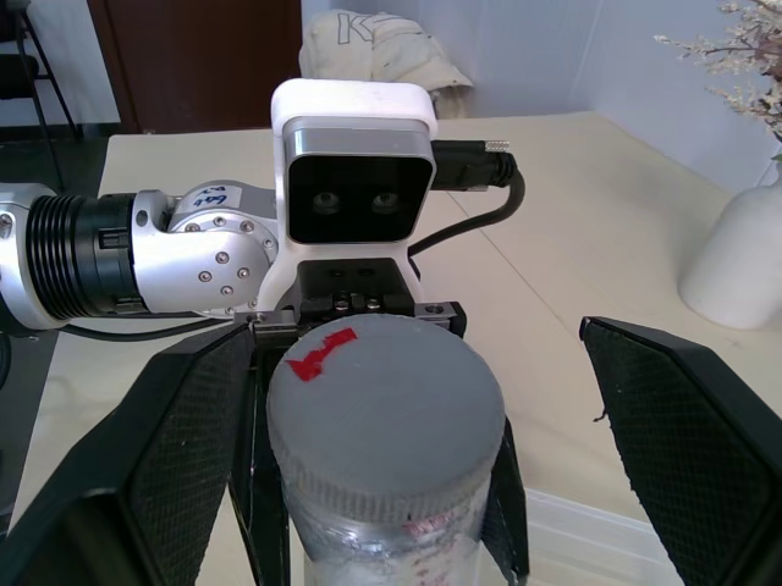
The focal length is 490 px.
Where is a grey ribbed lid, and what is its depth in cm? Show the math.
Location: (389, 438)
Edges: (268, 418), (504, 418)
Apparent span = 504 - 268 = 236 px
Real span ≈ 4.2 cm
Distance = focal length × real span / apparent span = 490 × 4.2 / 236 = 8.7 cm
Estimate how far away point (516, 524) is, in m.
0.108
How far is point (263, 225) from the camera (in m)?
0.204
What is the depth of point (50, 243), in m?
0.191
